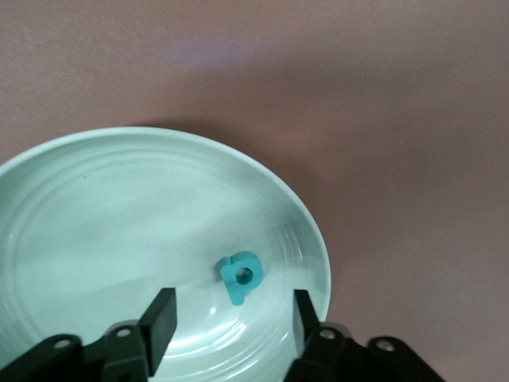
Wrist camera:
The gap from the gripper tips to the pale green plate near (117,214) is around 0.08 m.
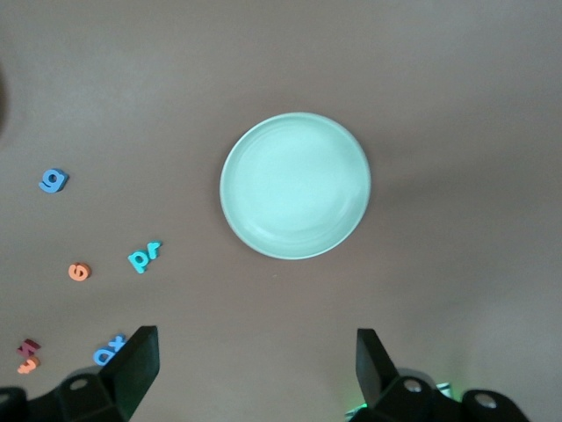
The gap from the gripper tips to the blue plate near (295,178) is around 0.32 m.
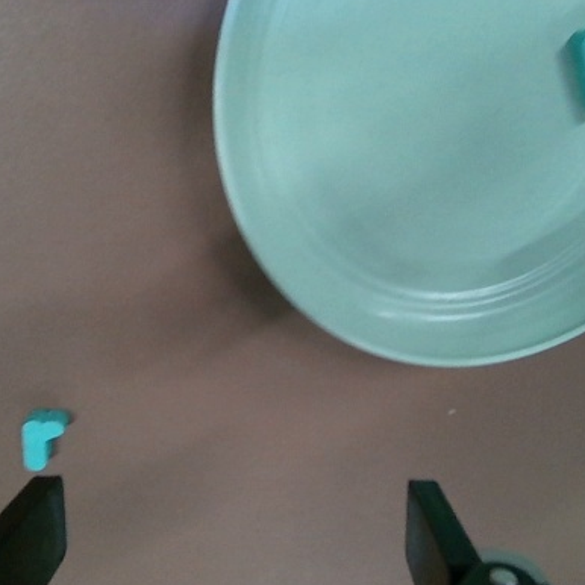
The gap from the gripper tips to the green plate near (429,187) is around 0.13 m.
